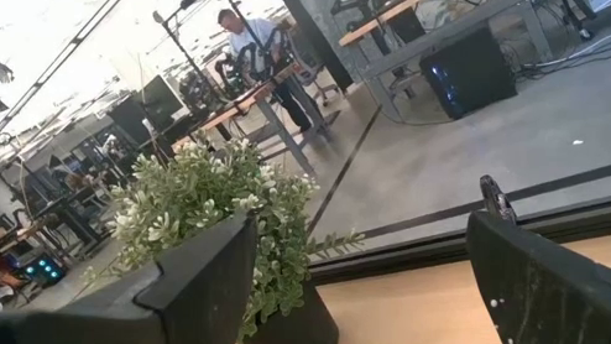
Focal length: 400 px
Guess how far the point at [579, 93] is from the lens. Looks like 173.9cm.
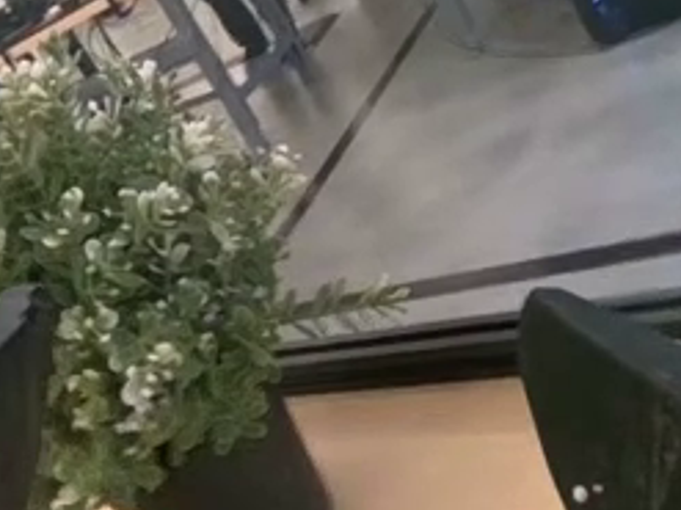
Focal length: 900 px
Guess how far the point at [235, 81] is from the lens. Looks like 293.5cm.
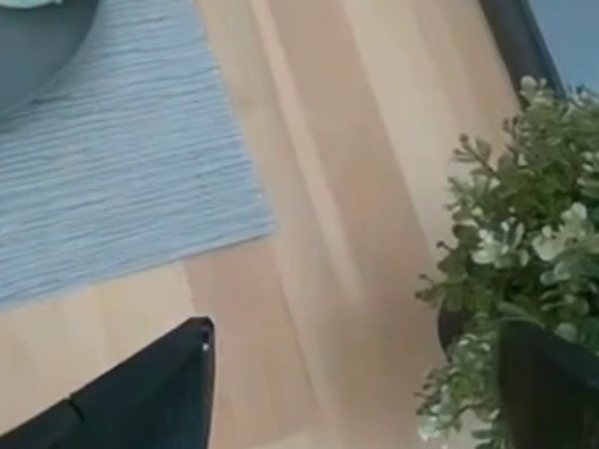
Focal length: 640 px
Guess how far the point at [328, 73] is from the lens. Looks like 39.5cm.
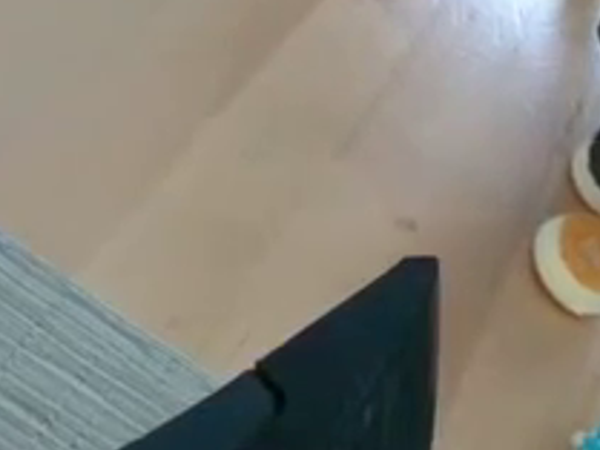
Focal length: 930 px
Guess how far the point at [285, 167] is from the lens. Looks like 38.5cm.
